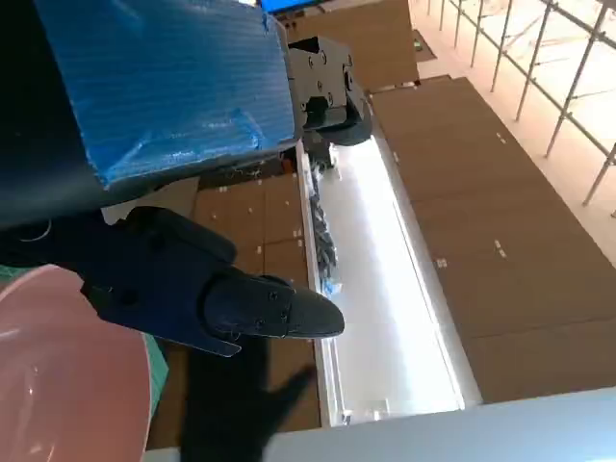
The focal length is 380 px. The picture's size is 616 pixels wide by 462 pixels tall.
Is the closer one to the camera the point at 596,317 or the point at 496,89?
the point at 596,317

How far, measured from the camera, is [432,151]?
2.783 metres

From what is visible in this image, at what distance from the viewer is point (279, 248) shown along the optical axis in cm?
236.0

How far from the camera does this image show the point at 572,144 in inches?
114.53

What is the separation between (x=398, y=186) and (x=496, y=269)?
2.950 ft

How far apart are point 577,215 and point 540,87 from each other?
4.124ft

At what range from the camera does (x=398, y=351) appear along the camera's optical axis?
2149 millimetres

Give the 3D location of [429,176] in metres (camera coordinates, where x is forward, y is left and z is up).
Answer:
(2.618, -0.854, 0.395)

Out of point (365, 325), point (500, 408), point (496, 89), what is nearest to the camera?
point (500, 408)

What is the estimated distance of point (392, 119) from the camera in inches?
124.82

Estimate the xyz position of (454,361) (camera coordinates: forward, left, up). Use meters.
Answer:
(1.836, -0.724, -0.626)

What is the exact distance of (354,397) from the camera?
2017 mm

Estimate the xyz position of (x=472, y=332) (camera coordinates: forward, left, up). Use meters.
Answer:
(1.821, -0.802, -0.480)

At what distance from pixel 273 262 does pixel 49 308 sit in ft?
6.444

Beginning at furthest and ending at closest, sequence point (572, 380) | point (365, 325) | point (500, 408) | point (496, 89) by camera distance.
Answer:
1. point (496, 89)
2. point (365, 325)
3. point (572, 380)
4. point (500, 408)

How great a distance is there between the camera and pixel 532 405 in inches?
35.93

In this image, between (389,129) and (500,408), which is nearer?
(500,408)

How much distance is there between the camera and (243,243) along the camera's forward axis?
7.971 ft

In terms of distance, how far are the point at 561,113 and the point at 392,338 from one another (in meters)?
2.329

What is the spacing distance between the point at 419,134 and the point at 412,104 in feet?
1.489

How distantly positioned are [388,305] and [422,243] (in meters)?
0.438

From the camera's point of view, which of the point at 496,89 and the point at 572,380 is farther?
the point at 496,89

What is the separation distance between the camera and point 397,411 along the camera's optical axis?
1929 mm
